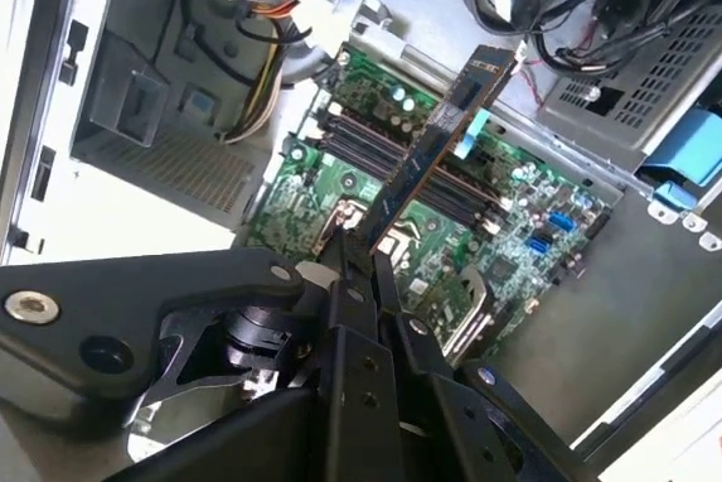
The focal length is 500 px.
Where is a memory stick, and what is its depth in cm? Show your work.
Position in the image: (437, 133)
Opposite edges: (360, 234), (502, 49)
Size in the image = √((502 - 360)² + (234 - 49)²) = 233 px
Physical size ≈ 7.0 cm
Distance from the camera = focal length · physical size / size in the image = 500 · 7.0 / 233 = 15.0 cm
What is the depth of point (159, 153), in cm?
27.6
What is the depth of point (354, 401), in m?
0.080
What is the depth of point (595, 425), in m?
0.295
